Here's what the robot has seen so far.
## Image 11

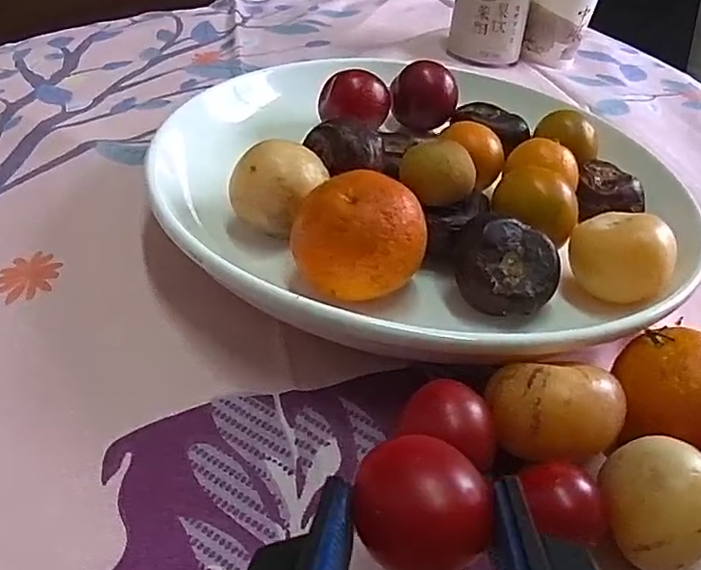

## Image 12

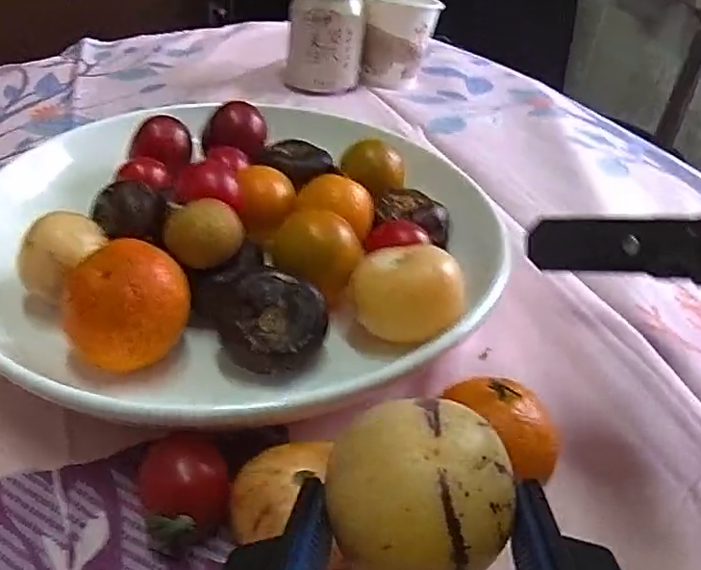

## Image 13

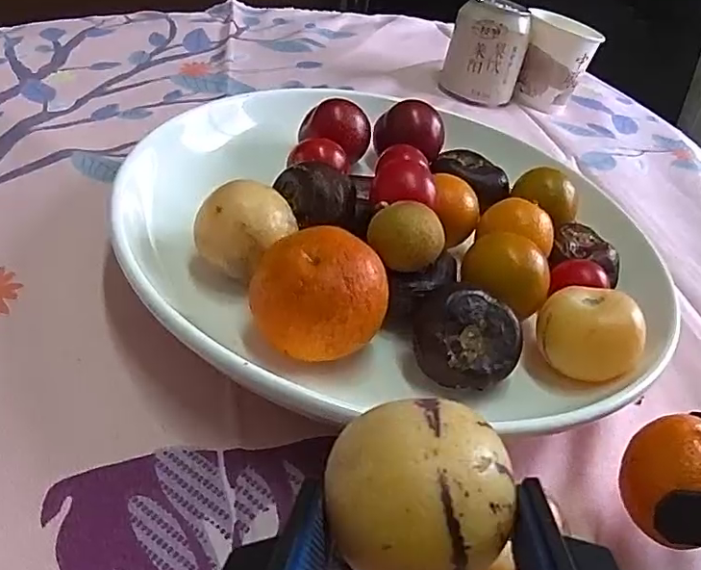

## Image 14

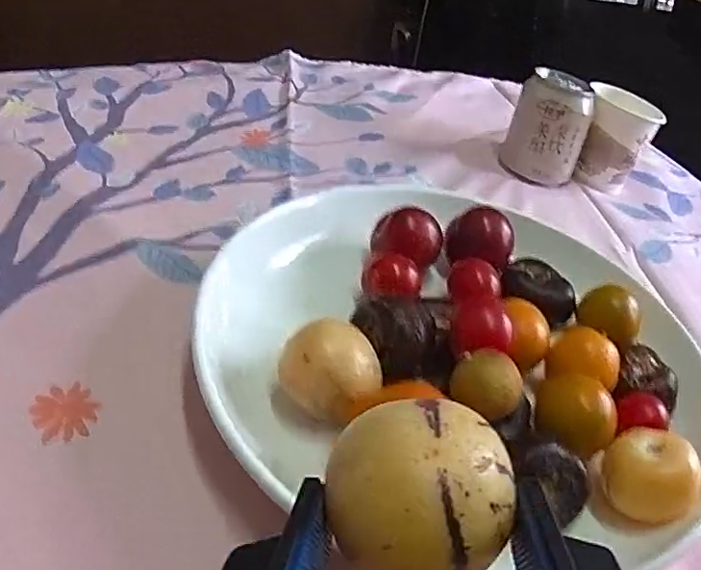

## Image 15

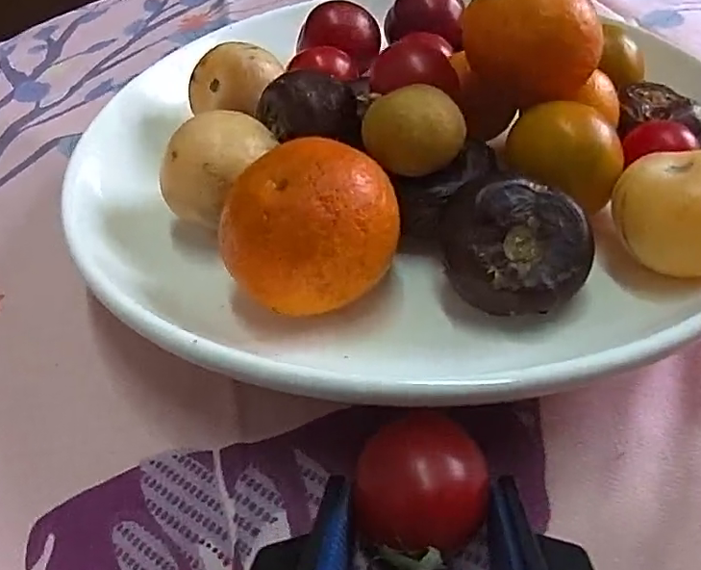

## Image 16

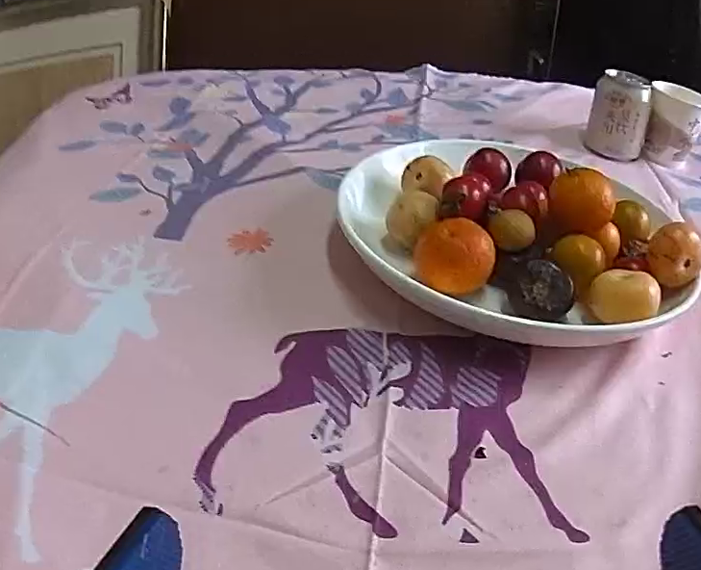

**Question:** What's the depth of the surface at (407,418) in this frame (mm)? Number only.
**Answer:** 286

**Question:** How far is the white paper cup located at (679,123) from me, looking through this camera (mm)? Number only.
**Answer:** 549

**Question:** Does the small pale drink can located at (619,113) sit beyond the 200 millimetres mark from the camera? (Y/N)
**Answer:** Y.

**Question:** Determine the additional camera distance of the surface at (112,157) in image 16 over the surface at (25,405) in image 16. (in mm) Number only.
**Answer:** 255

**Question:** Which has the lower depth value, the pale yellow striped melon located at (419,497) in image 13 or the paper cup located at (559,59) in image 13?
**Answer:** pale yellow striped melon

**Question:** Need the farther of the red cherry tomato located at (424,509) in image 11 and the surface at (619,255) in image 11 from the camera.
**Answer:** surface at (619,255) in image 11

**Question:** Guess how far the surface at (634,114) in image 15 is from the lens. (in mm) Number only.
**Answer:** 193

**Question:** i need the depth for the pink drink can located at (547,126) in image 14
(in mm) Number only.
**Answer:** 455

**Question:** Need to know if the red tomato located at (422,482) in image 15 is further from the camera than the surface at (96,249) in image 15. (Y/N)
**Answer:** N.

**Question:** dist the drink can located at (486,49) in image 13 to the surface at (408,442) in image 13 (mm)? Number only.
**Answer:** 428

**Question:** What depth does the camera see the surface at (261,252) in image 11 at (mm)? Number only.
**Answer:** 236

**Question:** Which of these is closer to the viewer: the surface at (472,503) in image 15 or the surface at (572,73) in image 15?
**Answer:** surface at (472,503) in image 15

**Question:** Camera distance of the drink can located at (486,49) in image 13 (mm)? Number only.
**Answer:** 455

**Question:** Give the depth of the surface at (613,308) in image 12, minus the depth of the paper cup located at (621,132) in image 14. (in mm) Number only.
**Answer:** -186

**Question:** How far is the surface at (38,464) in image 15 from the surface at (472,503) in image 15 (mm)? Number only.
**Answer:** 121

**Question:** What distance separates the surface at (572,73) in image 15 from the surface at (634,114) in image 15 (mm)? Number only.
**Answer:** 47

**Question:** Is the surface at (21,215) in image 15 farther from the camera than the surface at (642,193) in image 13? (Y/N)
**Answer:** N.

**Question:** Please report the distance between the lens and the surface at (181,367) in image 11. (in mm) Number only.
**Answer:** 198

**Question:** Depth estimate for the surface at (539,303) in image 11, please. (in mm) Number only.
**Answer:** 206

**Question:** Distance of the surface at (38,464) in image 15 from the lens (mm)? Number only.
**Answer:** 148

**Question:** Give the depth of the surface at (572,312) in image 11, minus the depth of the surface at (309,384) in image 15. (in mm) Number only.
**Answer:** 105

